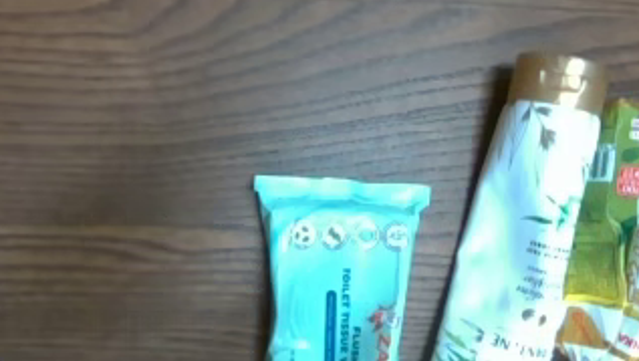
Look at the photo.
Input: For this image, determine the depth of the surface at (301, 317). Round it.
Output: 0.32 meters
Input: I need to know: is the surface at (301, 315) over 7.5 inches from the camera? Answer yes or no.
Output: Yes
